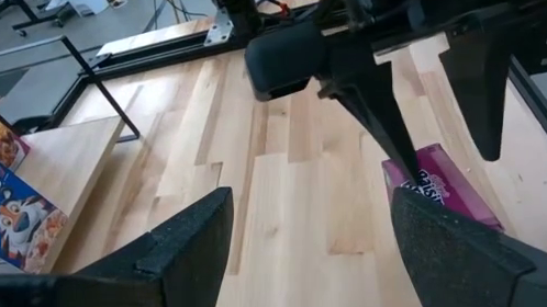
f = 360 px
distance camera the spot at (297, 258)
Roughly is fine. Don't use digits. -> three hundred forty-four millimetres
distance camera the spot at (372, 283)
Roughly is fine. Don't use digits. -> three hundred six millimetres
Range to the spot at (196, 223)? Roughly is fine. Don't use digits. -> eighty millimetres
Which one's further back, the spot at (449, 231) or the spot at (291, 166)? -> the spot at (291, 166)
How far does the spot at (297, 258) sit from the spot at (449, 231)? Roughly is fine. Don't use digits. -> two hundred eighty-one millimetres
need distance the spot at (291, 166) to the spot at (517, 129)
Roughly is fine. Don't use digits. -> two hundred forty-six millimetres
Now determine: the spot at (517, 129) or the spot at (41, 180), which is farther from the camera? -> the spot at (41, 180)
